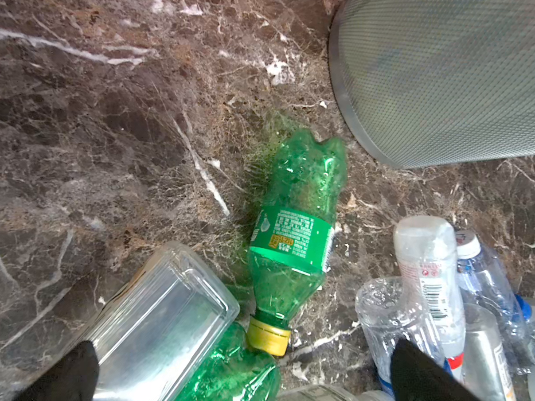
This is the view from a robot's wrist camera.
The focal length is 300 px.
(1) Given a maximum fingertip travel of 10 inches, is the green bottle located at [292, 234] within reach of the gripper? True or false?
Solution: true
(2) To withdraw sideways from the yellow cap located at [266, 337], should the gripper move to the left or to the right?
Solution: left
